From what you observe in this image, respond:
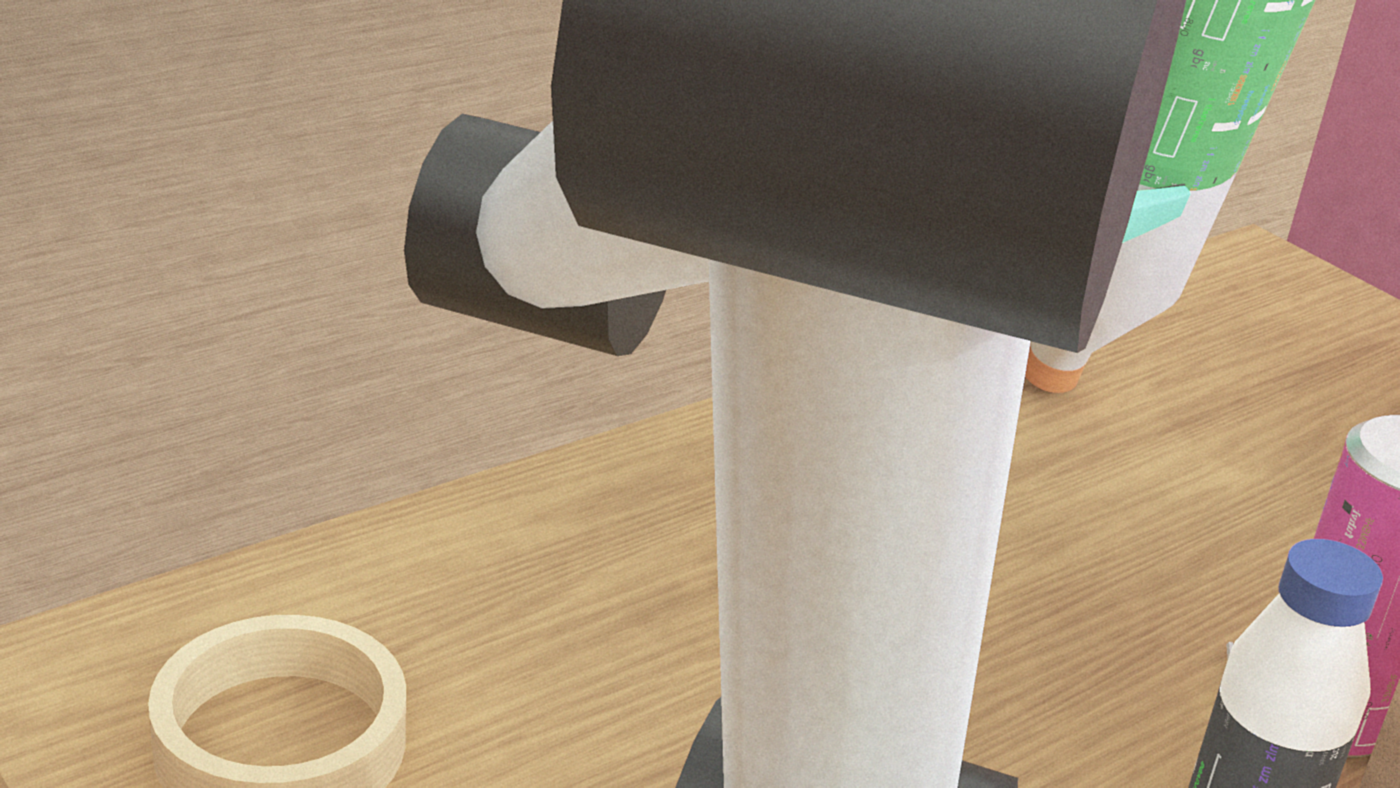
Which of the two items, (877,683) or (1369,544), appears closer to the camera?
(877,683)

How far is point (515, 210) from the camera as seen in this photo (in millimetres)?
583

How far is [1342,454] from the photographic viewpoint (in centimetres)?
71.0

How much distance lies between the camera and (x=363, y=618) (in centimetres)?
76.9

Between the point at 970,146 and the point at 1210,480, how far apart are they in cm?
68.5

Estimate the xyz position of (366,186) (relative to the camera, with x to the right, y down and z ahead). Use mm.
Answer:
(-455, -283, 2569)

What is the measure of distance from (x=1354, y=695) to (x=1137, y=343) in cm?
43.2

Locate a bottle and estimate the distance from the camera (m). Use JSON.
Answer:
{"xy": [1295, 677], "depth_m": 0.612}

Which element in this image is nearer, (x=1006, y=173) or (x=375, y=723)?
(x=1006, y=173)

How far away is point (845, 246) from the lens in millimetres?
287

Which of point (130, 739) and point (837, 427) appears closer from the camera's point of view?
point (837, 427)

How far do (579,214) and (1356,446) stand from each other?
0.47 meters

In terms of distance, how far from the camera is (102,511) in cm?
189.7

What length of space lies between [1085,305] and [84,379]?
1.96 m

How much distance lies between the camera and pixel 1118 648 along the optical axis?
2.621 feet

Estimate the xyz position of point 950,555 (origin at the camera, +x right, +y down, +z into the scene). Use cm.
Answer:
(5.0, 3.2, 37.3)

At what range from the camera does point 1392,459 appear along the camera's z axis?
692mm

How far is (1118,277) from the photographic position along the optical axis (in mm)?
873
